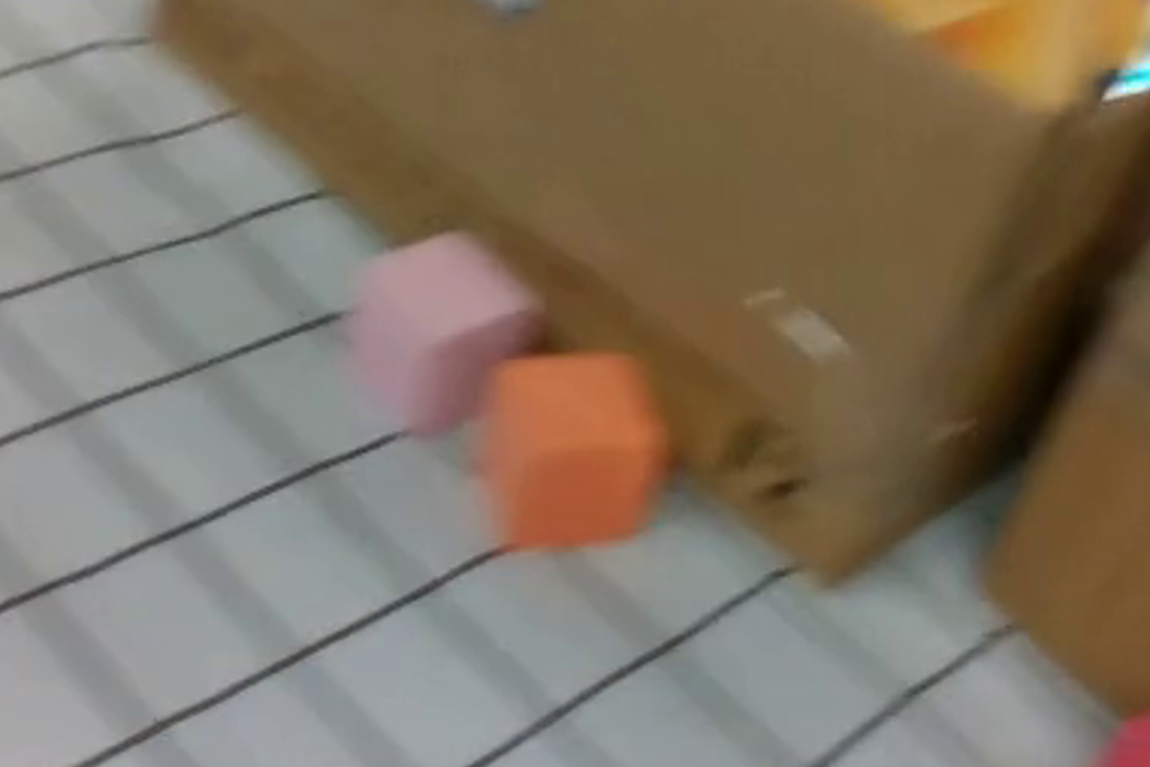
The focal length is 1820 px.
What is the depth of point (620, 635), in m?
0.442
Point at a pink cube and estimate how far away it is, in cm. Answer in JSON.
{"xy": [436, 312], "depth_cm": 46.1}
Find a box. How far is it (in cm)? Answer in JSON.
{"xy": [505, 34], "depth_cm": 45.0}
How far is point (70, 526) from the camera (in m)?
0.429
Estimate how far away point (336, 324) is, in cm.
50.3
